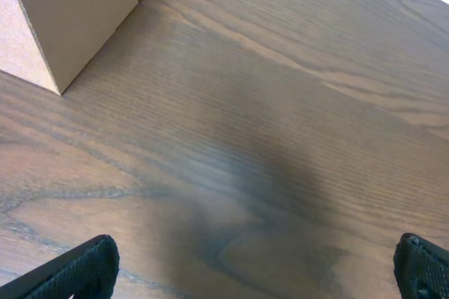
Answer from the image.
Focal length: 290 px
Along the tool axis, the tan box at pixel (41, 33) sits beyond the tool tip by 12.0 cm.
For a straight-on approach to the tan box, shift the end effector 13.4 cm to the left and 6.5 cm up.
